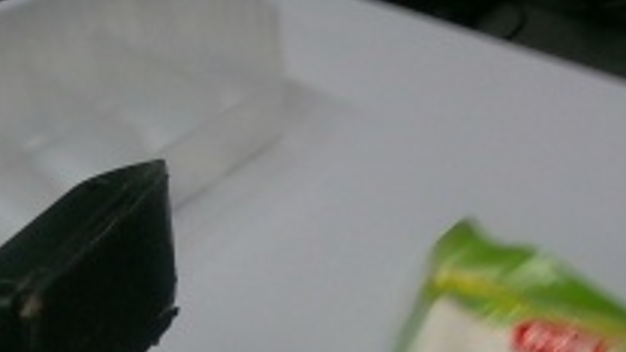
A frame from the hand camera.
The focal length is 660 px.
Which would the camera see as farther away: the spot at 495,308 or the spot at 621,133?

spot at 621,133

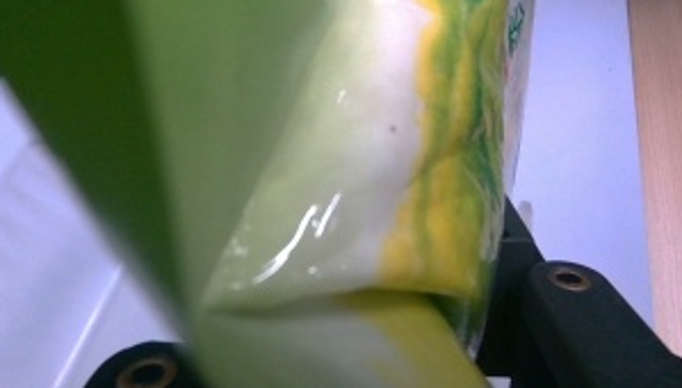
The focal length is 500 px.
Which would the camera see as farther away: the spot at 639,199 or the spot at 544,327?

spot at 639,199

